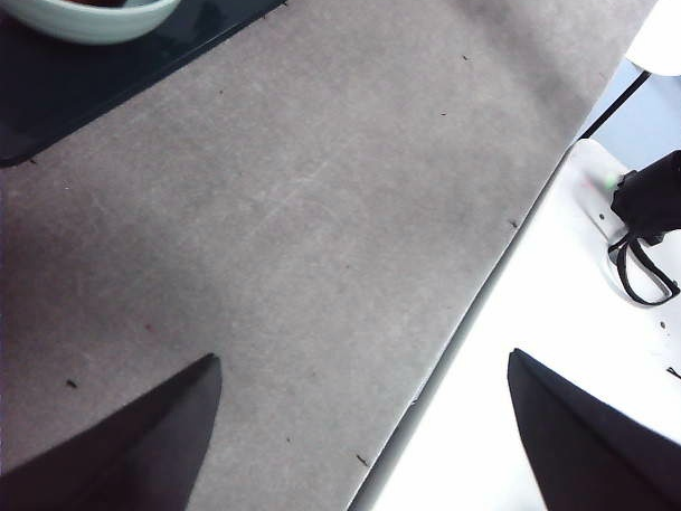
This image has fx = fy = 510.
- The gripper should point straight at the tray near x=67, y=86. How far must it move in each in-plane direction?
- Depth aside, aligning with the tray near x=67, y=86 needs a move of 7 inches left and 2 inches up.
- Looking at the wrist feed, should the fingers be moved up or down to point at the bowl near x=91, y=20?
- Aiming the end effector at the bowl near x=91, y=20 requires, in the camera image, a move up.
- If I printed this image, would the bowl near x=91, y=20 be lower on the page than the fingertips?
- No.
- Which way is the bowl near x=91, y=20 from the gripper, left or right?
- With respect to the fingers, the bowl near x=91, y=20 is located on the left.
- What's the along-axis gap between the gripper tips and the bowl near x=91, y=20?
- Along the gripper's pointing direction, the bowl near x=91, y=20 lies ahead of the fingertips by 7 inches.
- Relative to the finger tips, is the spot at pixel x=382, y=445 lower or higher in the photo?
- In the photo, the spot at pixel x=382, y=445 appears lower than the finger tips.
